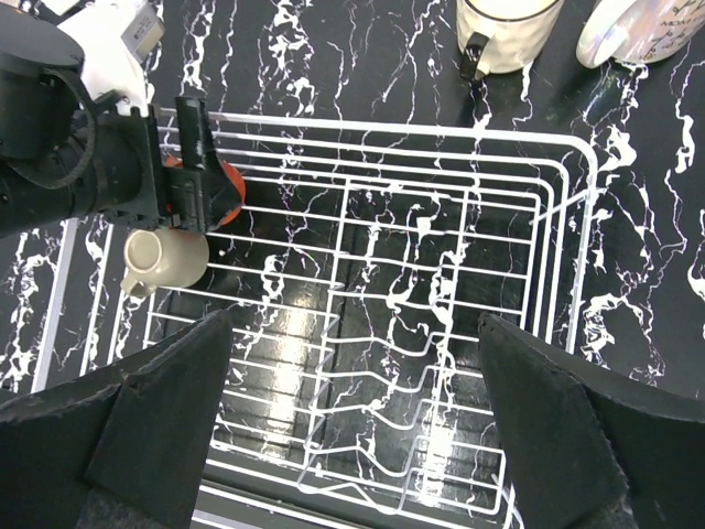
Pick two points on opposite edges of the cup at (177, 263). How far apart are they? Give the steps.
Real size ~ 7.1 cm
Opposite edges: (126, 263), (207, 263)
Size in the image = 207 - 126 = 81 px
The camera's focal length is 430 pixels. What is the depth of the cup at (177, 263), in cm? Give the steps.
Distance from the camera = focal length * real size / size in the image = 430 * 7.1 / 81 = 37.7 cm
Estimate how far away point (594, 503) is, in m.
0.076
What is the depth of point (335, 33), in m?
0.453
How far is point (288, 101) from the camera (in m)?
0.455
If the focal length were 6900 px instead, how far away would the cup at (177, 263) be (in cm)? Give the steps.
Distance from the camera = focal length * real size / size in the image = 6900 * 7.1 / 81 = 604.8 cm
